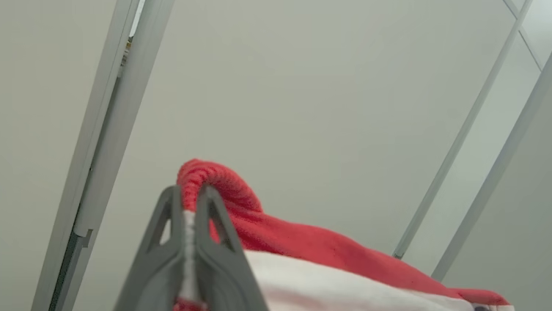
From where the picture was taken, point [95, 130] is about 18.1 in away.
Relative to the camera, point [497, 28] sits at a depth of 41.4 in.
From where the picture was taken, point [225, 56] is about 22.0 in away.
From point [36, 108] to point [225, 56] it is 11.3 in.
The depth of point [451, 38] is 36.8 in.
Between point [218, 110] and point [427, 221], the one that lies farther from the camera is point [427, 221].
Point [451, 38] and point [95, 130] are 33.0 in apart.
